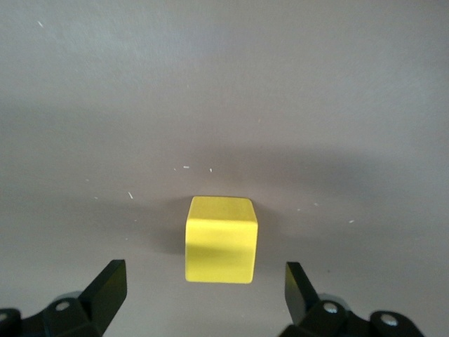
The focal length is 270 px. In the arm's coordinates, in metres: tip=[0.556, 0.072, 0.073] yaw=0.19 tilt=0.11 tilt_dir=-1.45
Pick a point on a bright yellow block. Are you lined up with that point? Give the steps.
Bright yellow block: at (222, 222)
Where the gripper would land: (210, 245)
Gap right in the picture ~ 0.008 m
Gap up in the picture ~ 0.016 m
Picture right, in the arm's axes = (cos(yaw), sin(yaw)) = (cos(0.19), sin(0.19)) = (0.982, 0.189)
Picture up, in the arm's axes = (-sin(yaw), cos(yaw)) = (-0.189, 0.982)
Move = gap right * picture right + gap up * picture up = 0.008 * (0.982, 0.189) + 0.016 * (-0.189, 0.982) = (0.005, 0.017) m
New position = tip + move = (0.556, 0.072) + (0.005, 0.017) = (0.561, 0.089) m
Length of the move = sqrt(0.005**2 + 0.017**2) = 0.018 m
Lined up (within 0.02 m)? 0.018 < 0.02, so yes
